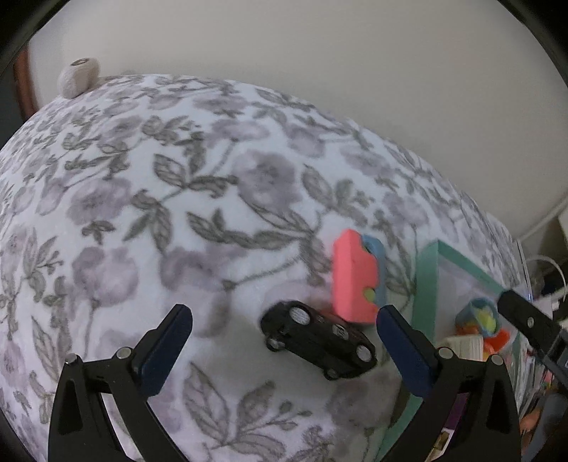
Work out how far the black toy car at <319, 341> is from the camera's viewpoint. Tell me briefly. That's 10.8 centimeters.
Estimate depth: the spot at <295, 264>. Tell me briefly. 15.7 centimeters from the camera.
please estimate depth for the flowered bedspread at <148, 199>
Tell me briefly. Around 15.5 centimeters.
How much is the distance from the spot at <309, 80> to the pink-and-blue foam block at <355, 277>? Tell me briefly. Roughly 32.0 centimeters in a straight line.
